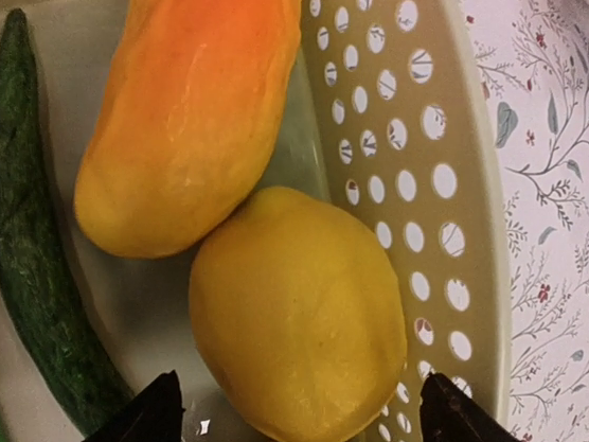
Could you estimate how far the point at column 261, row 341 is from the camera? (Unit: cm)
8.7 cm

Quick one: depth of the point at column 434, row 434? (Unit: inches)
3.2 in

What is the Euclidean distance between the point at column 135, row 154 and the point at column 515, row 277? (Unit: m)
0.207 m

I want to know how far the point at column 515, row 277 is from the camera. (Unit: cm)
18.7 cm

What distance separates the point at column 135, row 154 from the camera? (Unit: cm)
8.4 cm

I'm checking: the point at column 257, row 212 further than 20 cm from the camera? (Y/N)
N

